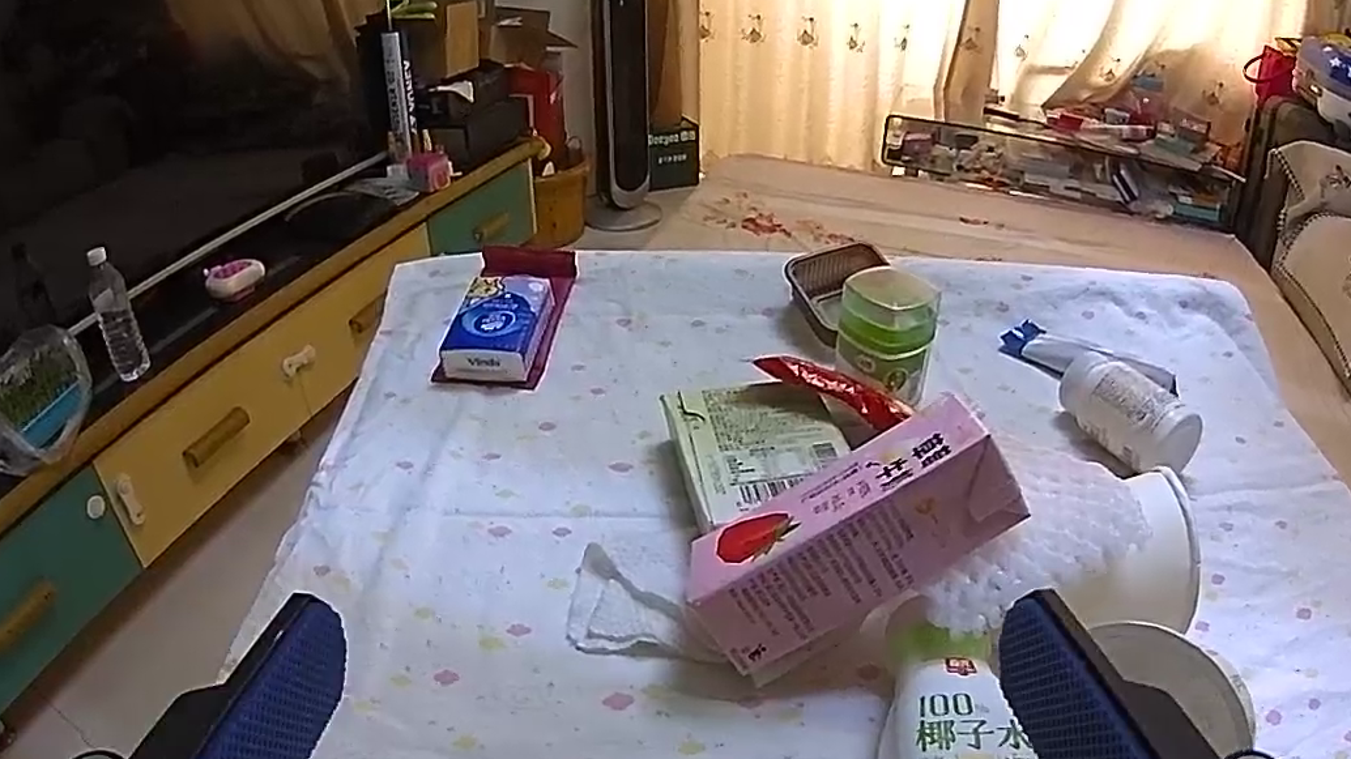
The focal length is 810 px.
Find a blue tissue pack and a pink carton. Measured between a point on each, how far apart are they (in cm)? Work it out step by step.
Blue tissue pack: at (499, 328), depth ≈ 47.6 cm
Pink carton: at (852, 531), depth ≈ 26.7 cm
Gap across the image ≈ 18.2 cm
Depth gap = 47.6 - 26.7 = 20.9 cm
Straight-line distance = sqrt(gap across the image^2 + depth gap^2) = sqrt(18.2^2 + 20.9^2) = 27.7 cm
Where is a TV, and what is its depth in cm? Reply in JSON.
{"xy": [81, 99], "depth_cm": 112.9}
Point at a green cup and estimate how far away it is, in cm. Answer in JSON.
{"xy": [885, 335], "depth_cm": 42.5}
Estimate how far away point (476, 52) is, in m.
2.020
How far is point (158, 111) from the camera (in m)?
1.309
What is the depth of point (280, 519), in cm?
140.4
